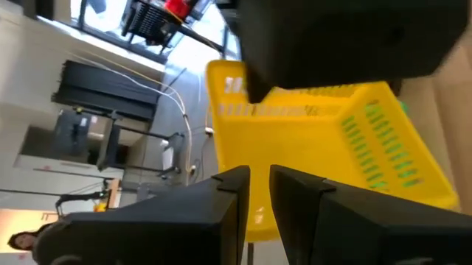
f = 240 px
To grasp the yellow basket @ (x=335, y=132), the jaws have to slide right.
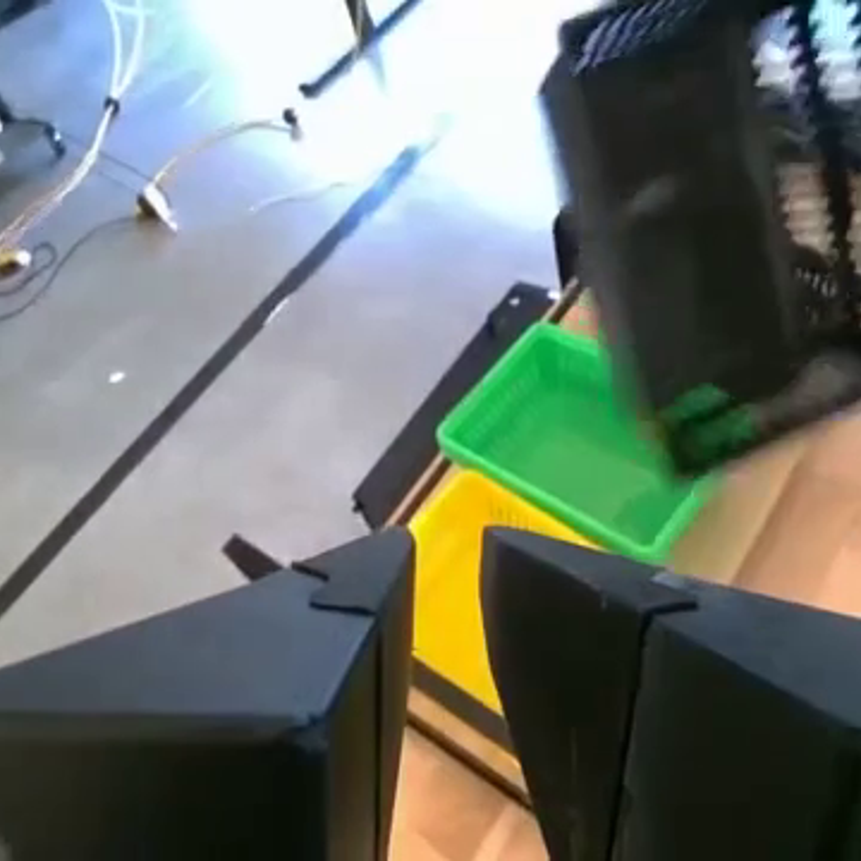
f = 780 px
To grasp the yellow basket @ (x=472, y=505), the jaws have to slide right.
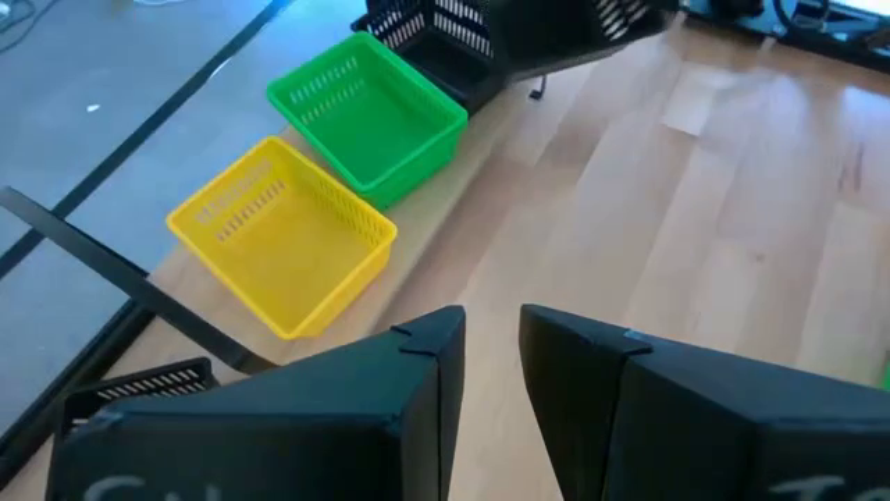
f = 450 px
To grasp the green basket @ (x=371, y=113), the jaws have to slide left.
